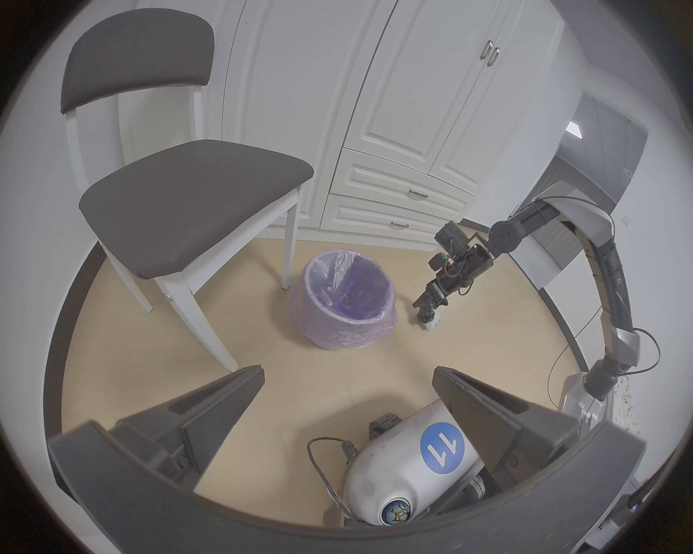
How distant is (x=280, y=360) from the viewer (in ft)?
1.64

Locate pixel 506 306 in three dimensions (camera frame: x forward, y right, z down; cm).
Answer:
(107.7, 114.9, 20.6)

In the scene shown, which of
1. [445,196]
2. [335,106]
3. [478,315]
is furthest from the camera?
[478,315]

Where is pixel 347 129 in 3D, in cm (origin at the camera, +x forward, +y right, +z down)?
(52.2, 0.4, -49.2)

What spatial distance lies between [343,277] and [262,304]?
0.954ft

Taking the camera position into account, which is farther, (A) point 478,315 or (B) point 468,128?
(A) point 478,315

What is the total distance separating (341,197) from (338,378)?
2.168 ft

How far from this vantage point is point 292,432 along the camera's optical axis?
38.1 cm

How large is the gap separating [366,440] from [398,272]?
73.8 cm

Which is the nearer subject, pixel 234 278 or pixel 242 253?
pixel 234 278

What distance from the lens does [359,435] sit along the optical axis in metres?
0.42

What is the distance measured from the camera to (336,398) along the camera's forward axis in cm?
47.5

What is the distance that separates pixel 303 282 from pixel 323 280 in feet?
0.30

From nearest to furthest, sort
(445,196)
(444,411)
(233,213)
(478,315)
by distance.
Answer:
(233,213) < (444,411) < (445,196) < (478,315)

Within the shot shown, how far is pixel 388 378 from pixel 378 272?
1.144 feet

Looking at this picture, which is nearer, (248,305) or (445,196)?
(248,305)

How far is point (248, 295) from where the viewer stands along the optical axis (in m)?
0.60

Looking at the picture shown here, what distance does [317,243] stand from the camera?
0.89 metres

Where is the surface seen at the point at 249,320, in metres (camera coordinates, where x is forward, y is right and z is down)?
(0.544, -0.307, 0.135)

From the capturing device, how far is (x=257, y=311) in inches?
22.56

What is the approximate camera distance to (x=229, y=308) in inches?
21.48

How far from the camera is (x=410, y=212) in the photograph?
0.87 metres

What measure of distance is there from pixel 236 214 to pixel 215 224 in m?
0.03
